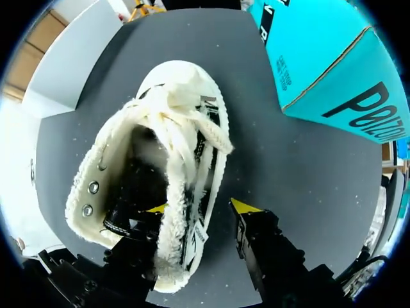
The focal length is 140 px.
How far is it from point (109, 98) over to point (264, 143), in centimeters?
~23.9 centimeters
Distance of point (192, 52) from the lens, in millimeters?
~166 millimeters
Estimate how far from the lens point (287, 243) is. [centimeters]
~5.3 centimeters
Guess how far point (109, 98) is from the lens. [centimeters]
~16.9 centimeters
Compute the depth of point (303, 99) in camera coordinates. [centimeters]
~10.0 centimeters
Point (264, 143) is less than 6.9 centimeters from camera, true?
no
